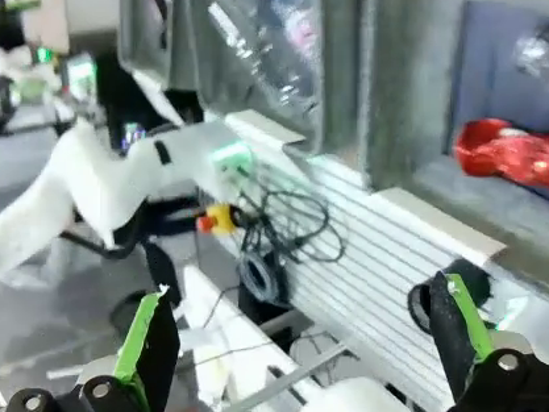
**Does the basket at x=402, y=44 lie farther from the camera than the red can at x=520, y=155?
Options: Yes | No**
Yes

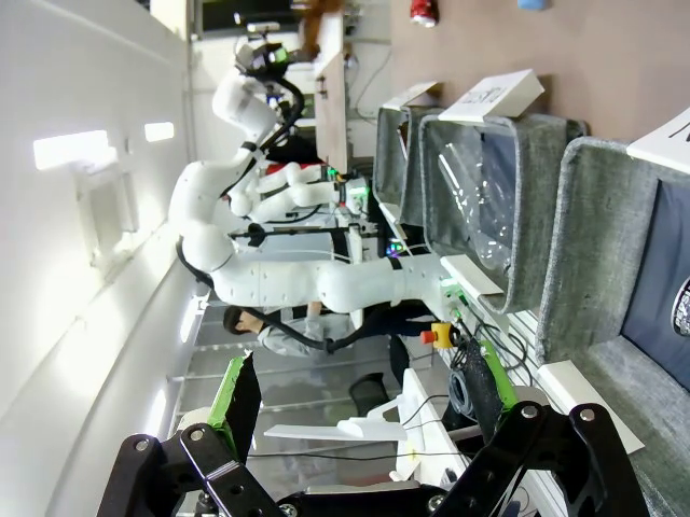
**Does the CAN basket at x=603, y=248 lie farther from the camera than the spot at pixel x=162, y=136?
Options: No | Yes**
No

